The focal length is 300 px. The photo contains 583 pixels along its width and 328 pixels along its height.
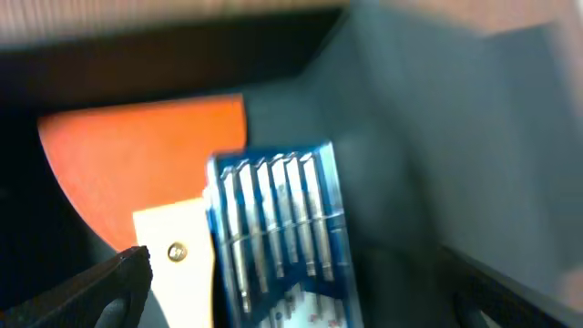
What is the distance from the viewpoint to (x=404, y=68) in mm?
220

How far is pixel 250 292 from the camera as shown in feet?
0.558

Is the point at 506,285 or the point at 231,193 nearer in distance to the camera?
the point at 506,285

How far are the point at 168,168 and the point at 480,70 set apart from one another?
24.7 cm

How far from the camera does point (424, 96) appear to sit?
0.221 m

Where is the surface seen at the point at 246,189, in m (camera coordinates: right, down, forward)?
(-0.025, 0.016, 0.177)

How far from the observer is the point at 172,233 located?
6.43 inches

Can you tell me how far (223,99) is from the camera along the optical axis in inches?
7.09

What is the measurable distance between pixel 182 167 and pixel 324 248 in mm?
99

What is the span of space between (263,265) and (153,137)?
9.8cm

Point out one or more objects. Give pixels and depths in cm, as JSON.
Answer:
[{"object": "blue pack", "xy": [277, 227], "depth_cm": 17.8}, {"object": "scraper", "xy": [145, 156], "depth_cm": 16.5}]

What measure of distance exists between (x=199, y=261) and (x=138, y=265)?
0.079 meters

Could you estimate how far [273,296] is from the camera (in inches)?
6.80

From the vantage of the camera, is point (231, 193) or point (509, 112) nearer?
point (231, 193)

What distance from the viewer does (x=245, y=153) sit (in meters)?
0.179

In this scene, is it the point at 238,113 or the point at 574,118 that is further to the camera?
the point at 574,118

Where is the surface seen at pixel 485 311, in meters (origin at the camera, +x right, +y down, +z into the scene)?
(0.048, 0.036, 0.071)

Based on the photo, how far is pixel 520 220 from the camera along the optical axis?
23.2 cm
